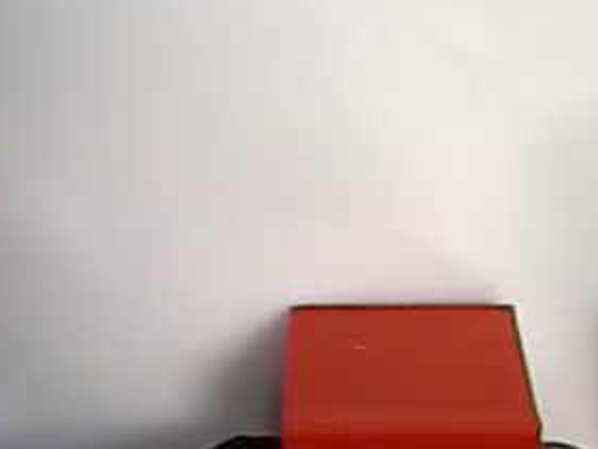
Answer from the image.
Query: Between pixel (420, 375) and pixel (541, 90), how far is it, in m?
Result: It's about 0.027 meters.
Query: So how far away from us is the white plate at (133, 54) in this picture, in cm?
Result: Close to 10.1 centimeters.
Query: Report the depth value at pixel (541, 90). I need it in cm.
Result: The depth is 10.1 centimeters.
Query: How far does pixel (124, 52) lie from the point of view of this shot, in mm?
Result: About 101 millimeters from the camera.
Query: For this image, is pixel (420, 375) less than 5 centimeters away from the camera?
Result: No.
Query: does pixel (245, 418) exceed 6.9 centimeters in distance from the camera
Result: Yes.
